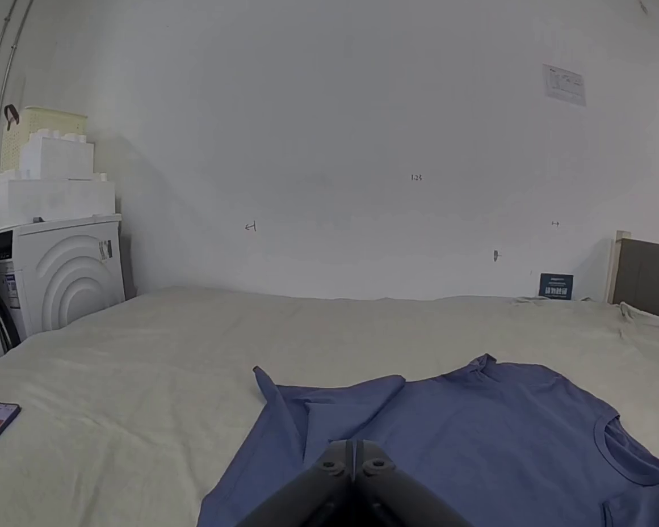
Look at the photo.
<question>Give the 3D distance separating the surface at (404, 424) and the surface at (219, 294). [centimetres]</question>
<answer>95.4 centimetres</answer>
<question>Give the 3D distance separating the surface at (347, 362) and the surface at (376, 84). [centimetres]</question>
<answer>105.3 centimetres</answer>
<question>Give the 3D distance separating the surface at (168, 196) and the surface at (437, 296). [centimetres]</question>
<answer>121.9 centimetres</answer>
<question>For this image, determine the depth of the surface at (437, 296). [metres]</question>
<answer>1.222 metres</answer>
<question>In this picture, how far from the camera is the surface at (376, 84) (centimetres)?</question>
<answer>114.3 centimetres</answer>
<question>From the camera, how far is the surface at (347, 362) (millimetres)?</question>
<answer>636 millimetres</answer>
